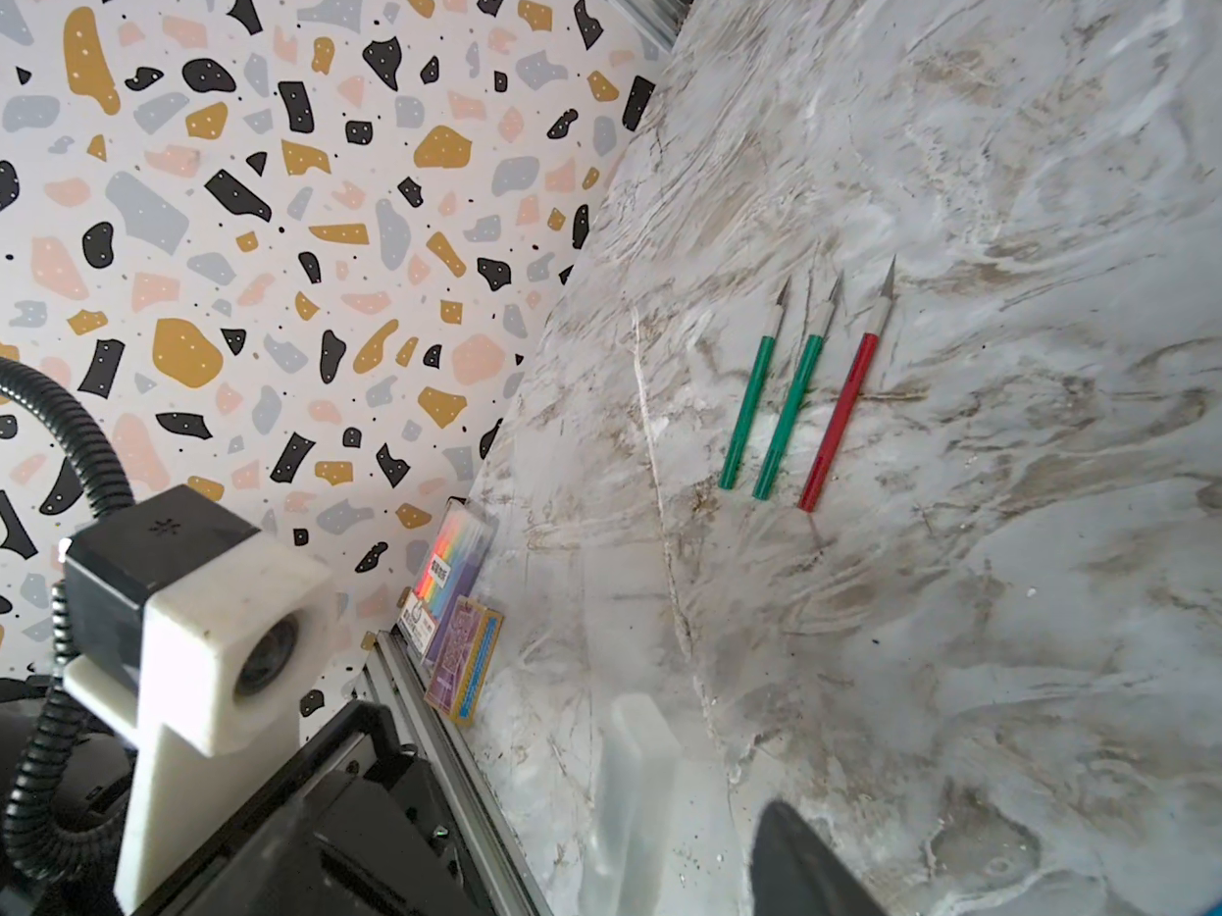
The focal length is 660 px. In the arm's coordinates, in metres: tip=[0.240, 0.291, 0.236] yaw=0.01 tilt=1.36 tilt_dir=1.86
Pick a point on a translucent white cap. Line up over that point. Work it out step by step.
Translucent white cap: at (636, 784)
Where the gripper would land: (607, 858)
Gap right in the image ~ 0.013 m
Gap up in the image ~ 0.005 m
Image right, in the arm's axes = (cos(yaw), sin(yaw)) = (cos(0.01), sin(0.01)) = (1.000, 0.010)
Image up, in the arm's axes = (-sin(yaw), cos(yaw)) = (-0.010, 1.000)
Move = gap right * image right + gap up * image up = 0.013 * (1.000, 0.010) + 0.005 * (-0.010, 1.000) = (0.013, 0.005) m
Goal = tip + move = (0.240, 0.291) + (0.013, 0.005) = (0.253, 0.296) m
Length of the move = sqrt(0.013**2 + 0.005**2) = 0.014 m
Lined up already (within 0.02 m)? 0.014 < 0.02, so yes
